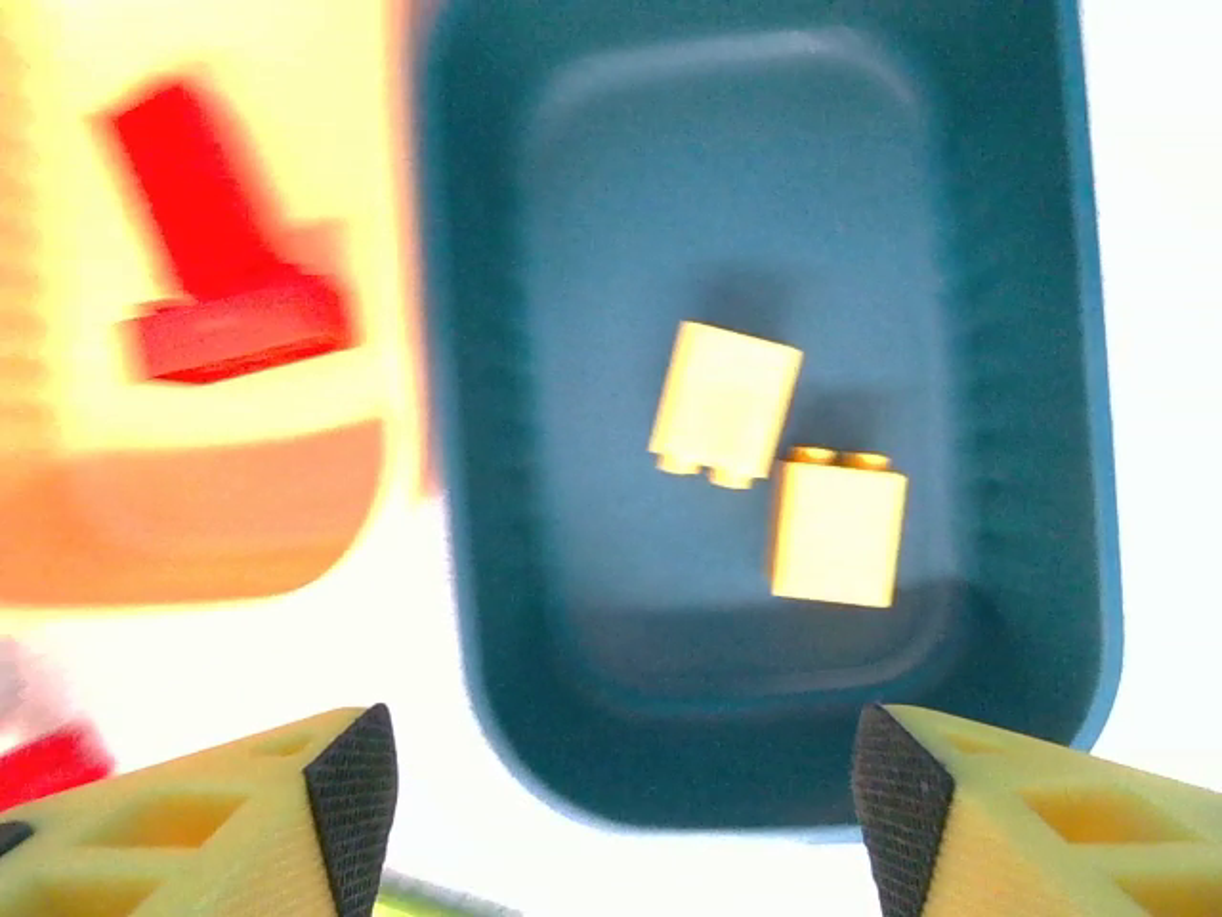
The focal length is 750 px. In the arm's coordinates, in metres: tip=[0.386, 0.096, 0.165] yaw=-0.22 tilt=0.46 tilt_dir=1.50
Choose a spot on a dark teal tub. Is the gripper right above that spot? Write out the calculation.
Dark teal tub: pixel (764, 765)
Going straight down, the gripper lands at: (658, 568)
Offset right in the image ≈ 0.030 m
Offset up in the image ≈ -0.054 m
Image right, in the arm's axes = (cos(yaw), sin(yaw)) = (cos(-0.22), sin(-0.22)) = (0.976, -0.218)
Image up, in the arm's axes = (-sin(yaw), cos(yaw)) = (0.218, 0.976)
Move = offset right · image right + offset up · image up = 0.030 · (0.976, -0.218) + (-0.054) · (0.218, 0.976) = (0.018, -0.059) m
New position = tip + move = (0.386, 0.096) + (0.018, -0.059) = (0.404, 0.037) m
Distance to move = √(0.018² + (-0.059)²) = 0.062 m
Lined up (within 0.02 m)? 0.062 ≥ 0.02, so no
